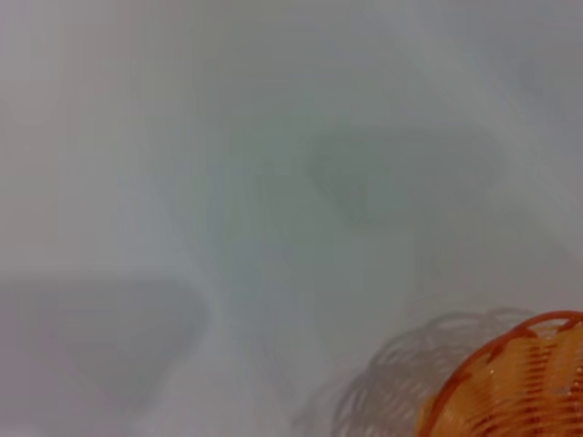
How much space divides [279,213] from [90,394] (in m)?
0.108

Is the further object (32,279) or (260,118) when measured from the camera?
(260,118)

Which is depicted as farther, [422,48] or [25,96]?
[422,48]

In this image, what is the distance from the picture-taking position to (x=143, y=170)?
0.800 feet

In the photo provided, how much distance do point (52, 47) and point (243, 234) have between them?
12.3cm

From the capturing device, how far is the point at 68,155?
0.237m

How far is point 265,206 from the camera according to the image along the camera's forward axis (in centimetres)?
25.4

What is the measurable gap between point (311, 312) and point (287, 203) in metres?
0.052

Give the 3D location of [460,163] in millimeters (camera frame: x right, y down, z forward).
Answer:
(94, -31, 298)

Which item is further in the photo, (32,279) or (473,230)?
(473,230)

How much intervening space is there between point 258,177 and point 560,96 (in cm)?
20.8

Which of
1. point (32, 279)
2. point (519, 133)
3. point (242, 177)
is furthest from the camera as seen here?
point (519, 133)

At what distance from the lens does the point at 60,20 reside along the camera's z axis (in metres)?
0.263

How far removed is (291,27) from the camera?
0.991 feet

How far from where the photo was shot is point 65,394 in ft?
0.657

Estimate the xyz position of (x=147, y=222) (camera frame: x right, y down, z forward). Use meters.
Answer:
(-0.058, 0.001, 0.235)

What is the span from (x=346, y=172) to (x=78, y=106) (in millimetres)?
127

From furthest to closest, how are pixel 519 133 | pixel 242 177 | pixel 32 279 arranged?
pixel 519 133, pixel 242 177, pixel 32 279

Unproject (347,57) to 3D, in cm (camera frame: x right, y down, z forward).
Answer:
(3.4, -8.9, 30.5)

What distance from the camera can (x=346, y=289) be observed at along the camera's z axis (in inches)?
9.80

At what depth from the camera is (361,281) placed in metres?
0.253

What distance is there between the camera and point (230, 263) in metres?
0.238
